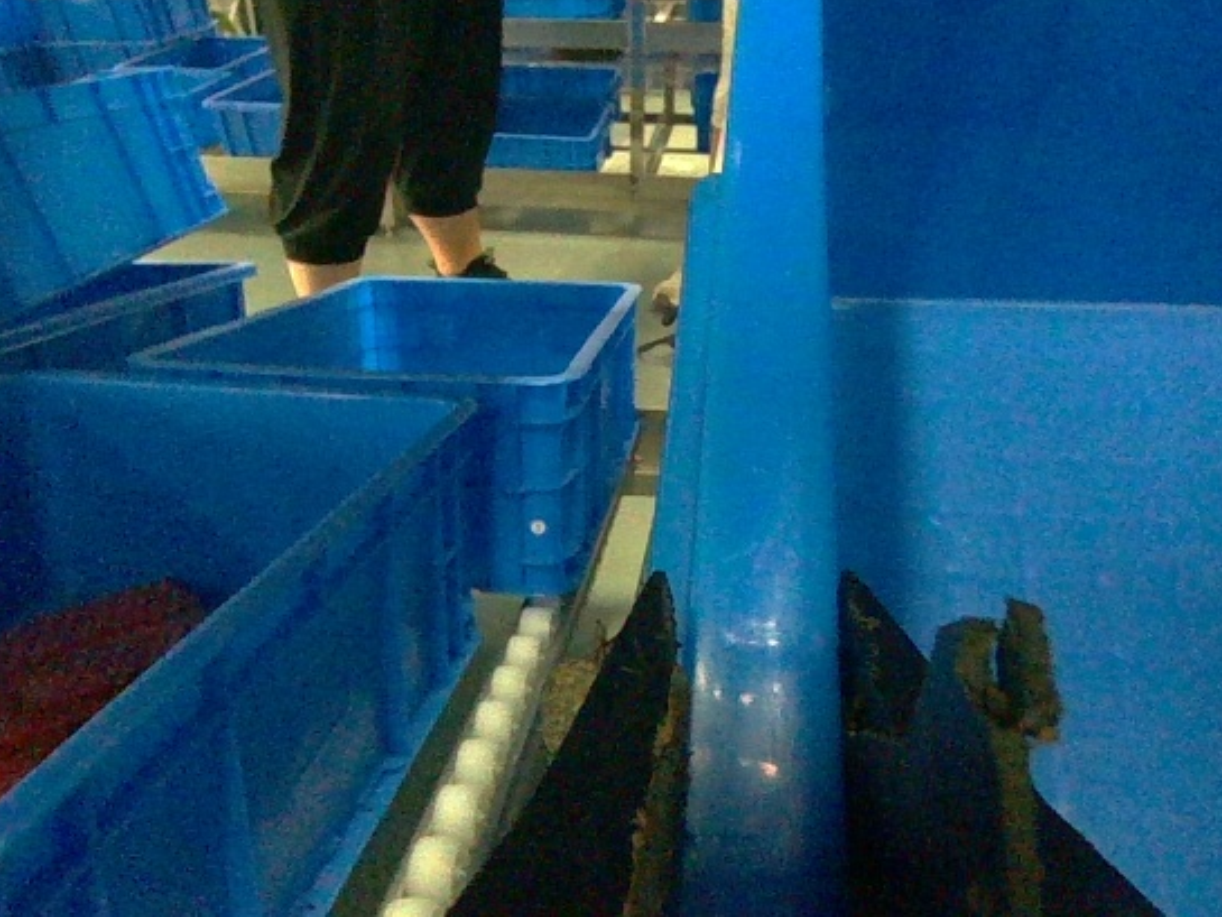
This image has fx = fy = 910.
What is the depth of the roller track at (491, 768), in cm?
51.6
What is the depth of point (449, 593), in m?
0.552
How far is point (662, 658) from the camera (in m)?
0.078
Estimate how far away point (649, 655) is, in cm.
7.8
